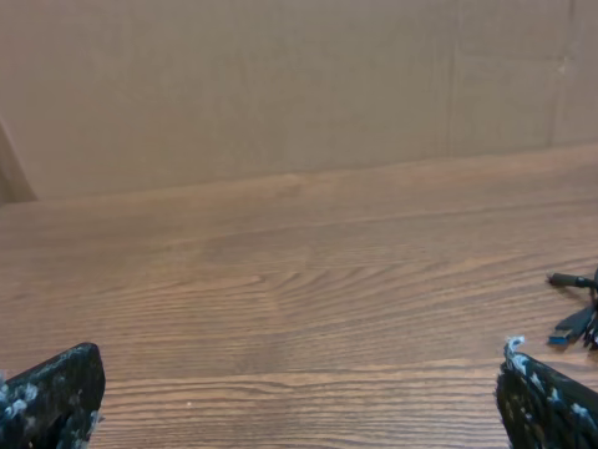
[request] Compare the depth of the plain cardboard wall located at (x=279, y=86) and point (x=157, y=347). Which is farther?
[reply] The plain cardboard wall located at (x=279, y=86).
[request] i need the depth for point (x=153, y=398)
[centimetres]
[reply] 29.9 centimetres.
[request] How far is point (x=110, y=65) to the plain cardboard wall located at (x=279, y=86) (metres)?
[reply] 0.240 metres.
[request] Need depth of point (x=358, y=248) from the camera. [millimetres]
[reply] 427 millimetres.
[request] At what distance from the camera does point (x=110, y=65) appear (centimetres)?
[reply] 57.1 centimetres.
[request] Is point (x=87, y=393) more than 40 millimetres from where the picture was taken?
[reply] Yep.
